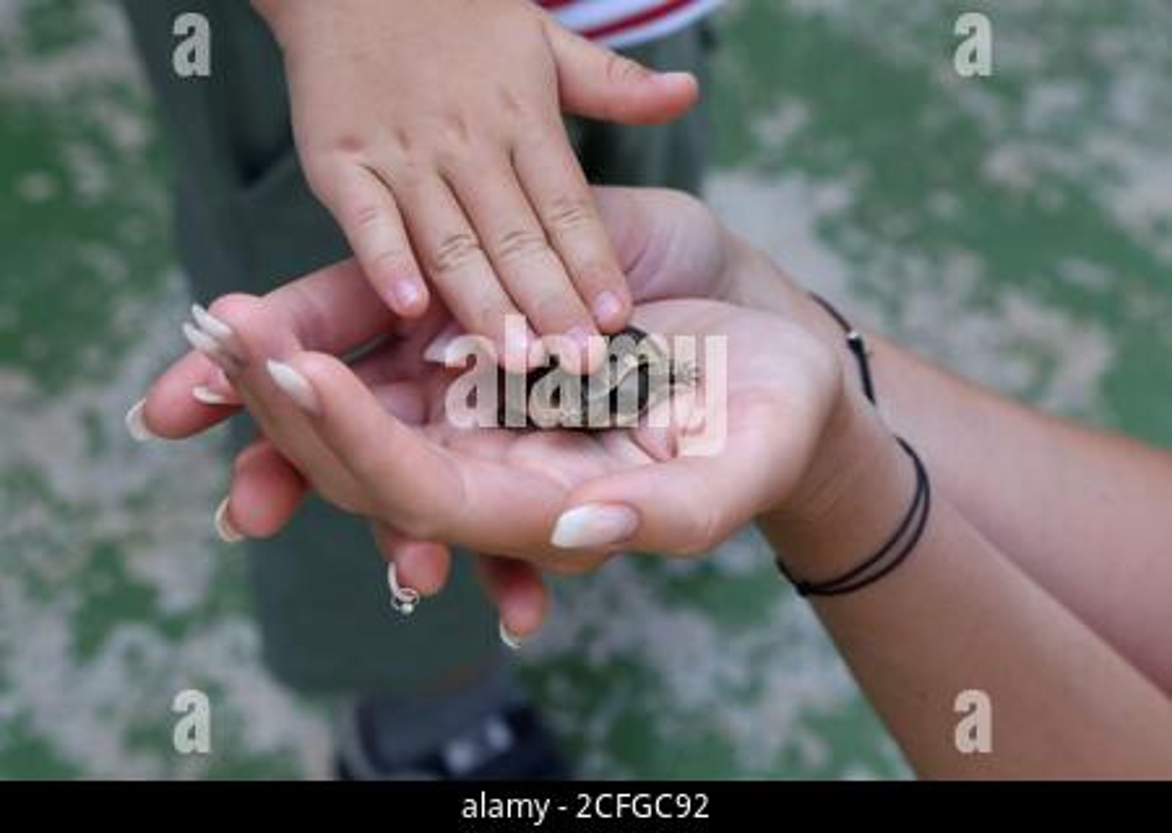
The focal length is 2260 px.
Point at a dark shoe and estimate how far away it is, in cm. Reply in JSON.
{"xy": [459, 753], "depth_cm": 89.7}
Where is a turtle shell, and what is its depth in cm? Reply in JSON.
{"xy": [592, 391], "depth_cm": 61.7}
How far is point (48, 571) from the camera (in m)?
0.945
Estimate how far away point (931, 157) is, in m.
1.154
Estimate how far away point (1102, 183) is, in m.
1.150
